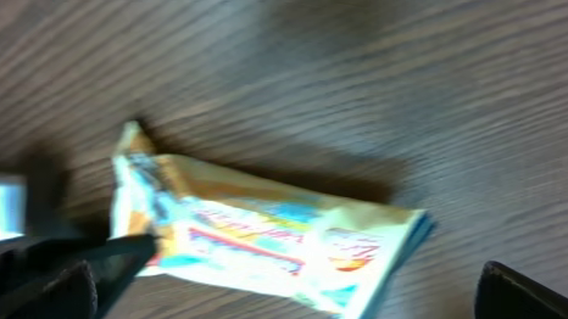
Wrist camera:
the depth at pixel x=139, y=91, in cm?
Close to 26.7cm.

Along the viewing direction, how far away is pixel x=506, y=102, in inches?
Around 9.8in.

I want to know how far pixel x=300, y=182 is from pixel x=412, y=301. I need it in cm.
I get 15.0cm.

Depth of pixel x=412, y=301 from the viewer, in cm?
Somewhere near 33.9cm.

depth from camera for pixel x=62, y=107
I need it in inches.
About 10.9in from the camera.

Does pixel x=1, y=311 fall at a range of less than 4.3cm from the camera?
No

